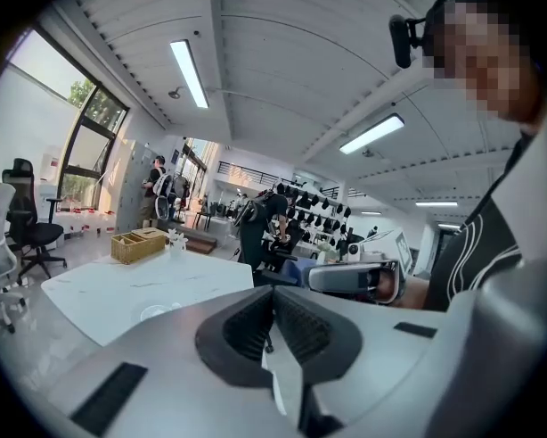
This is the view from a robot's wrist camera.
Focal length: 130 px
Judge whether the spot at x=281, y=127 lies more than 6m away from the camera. No
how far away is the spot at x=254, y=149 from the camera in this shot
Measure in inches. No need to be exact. The depth is 127in.
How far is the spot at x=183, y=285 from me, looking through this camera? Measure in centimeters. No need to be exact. About 44cm.
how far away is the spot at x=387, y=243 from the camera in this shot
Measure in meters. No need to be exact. Around 0.16m.
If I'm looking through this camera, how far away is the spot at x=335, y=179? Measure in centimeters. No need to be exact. The spot at x=335, y=179 sits about 351cm away.
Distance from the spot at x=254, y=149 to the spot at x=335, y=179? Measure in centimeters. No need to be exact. I get 237cm.
